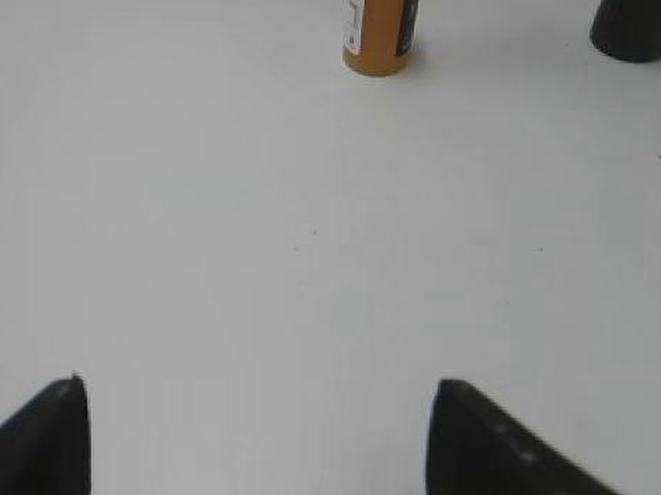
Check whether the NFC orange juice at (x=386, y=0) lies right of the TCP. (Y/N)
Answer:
Y
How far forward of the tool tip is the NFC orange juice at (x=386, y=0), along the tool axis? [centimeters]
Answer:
~41.5 cm
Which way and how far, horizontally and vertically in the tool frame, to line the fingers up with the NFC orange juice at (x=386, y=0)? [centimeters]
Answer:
9.8 cm to the right, then 5.8 cm up
